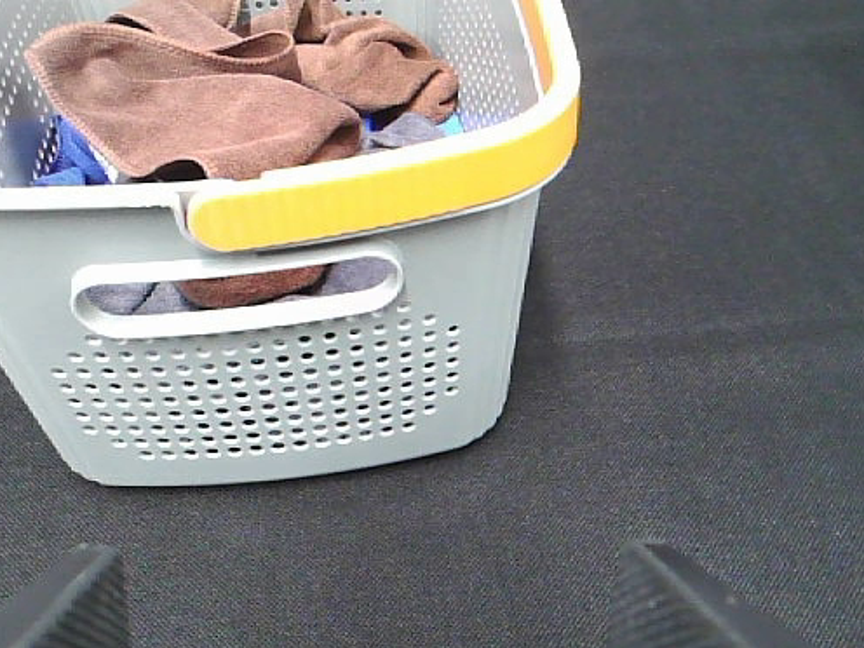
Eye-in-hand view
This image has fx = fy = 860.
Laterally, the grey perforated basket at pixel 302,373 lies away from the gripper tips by 2 centimeters left.
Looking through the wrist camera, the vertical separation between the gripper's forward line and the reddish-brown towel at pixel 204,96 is 5 centimeters up.
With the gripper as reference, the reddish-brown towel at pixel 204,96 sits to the left.
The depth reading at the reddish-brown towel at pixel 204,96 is 45 centimeters.
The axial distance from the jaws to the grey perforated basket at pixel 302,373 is 24 centimeters.
